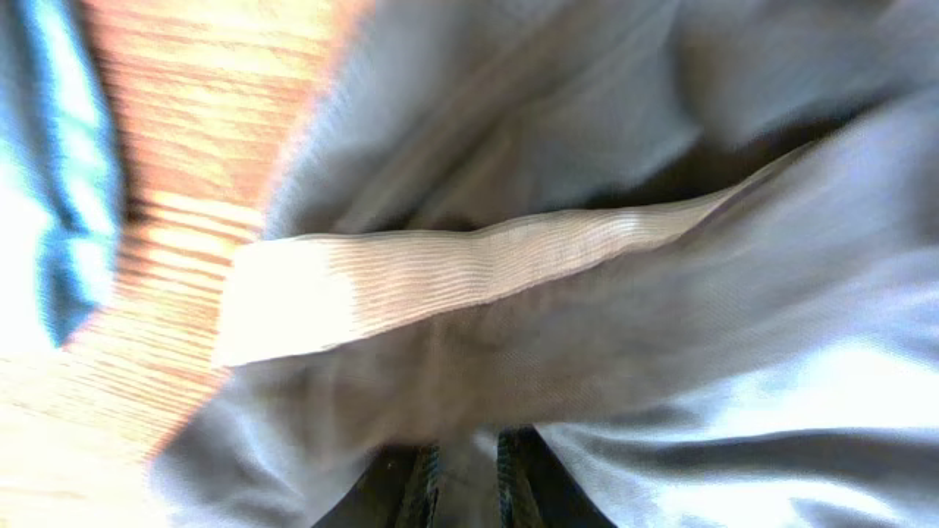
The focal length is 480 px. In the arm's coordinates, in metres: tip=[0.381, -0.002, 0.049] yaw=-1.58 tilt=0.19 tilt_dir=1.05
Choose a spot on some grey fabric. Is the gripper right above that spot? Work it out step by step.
Grey fabric: at (719, 365)
Spot straight below the gripper: (498, 308)
Error right in the image ≈ 0.067 m
Error up in the image ≈ -0.013 m
Image right, in the arm's axes = (cos(yaw), sin(yaw)) = (cos(-1.58), sin(-1.58)) = (-0.009, -1.000)
Image up, in the arm's axes = (-sin(yaw), cos(yaw)) = (1.000, -0.009)
Move = error right × image right + error up × image up = 0.067 × (-0.009, -1.000) + (-0.013) × (1.000, -0.009) = (-0.014, -0.067) m
Target = tip + move = (0.381, -0.002) + (-0.014, -0.067) = (0.367, -0.069) m
Length of the move = √((-0.014)² + (-0.067)²) = 0.068 m
Lined up (within 0.02 m)? 0.068 ≥ 0.02, so no
